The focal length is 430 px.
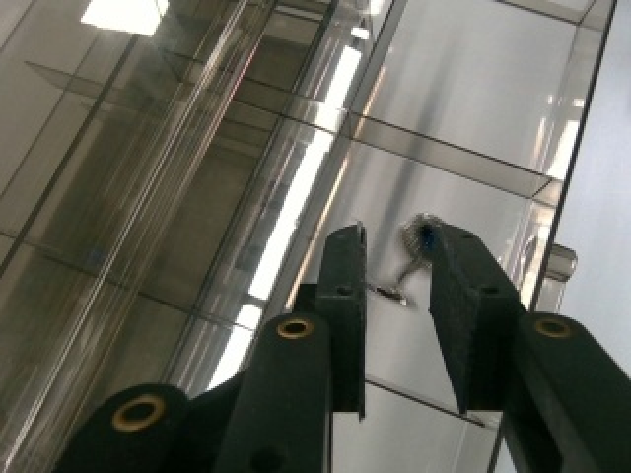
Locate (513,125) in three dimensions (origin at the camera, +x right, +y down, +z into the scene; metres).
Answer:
(0.100, -0.057, 0.208)

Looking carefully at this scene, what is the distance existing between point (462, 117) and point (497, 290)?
0.163 meters

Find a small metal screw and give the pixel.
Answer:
(419,245)

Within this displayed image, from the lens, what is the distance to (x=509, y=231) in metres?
0.195

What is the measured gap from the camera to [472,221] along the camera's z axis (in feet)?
0.655

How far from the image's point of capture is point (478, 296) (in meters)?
0.073

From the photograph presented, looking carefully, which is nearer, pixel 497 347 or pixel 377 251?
pixel 497 347

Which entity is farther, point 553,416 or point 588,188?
point 588,188

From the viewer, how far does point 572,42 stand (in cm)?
21.3

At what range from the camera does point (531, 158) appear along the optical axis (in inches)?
7.95

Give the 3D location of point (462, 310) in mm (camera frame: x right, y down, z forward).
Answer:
(28, 14, 80)

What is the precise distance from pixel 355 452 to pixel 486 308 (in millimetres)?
138

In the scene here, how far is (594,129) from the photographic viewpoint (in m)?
0.199

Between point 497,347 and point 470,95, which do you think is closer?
point 497,347

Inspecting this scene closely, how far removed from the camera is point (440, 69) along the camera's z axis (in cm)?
22.4

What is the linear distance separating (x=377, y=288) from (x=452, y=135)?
3.45 inches

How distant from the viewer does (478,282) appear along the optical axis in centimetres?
7.7

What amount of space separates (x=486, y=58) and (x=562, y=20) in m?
0.047
